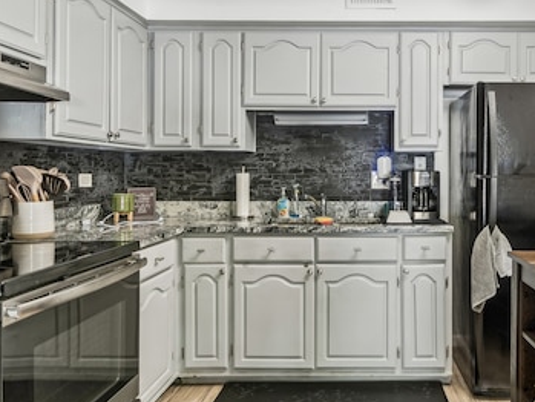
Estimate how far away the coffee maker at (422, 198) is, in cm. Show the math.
Opposite edges: (420, 169), (420, 222)
Physical size ≈ 34.8 cm
Size in pixels = 222 - 169 = 53 px
Focal length ≈ 510 px
Distance from the camera = focal length · physical size / size in pixels = 510 · 34.8 / 53 = 334.9 cm
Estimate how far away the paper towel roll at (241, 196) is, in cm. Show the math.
Opposite edges: (242, 166), (242, 219)
Physical size ≈ 35.7 cm
Size in pixels = 219 - 166 = 53 px
Distance from the camera = focal length · physical size / size in pixels = 510 · 35.7 / 53 = 343.5 cm
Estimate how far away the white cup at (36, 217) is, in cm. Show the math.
Opposite edges: (11, 219), (55, 219)
Physical size ≈ 18.8 cm
Size in pixels = 55 - 11 = 44 px
Distance from the camera = focal length · physical size / size in pixels = 510 · 18.8 / 44 = 217.9 cm
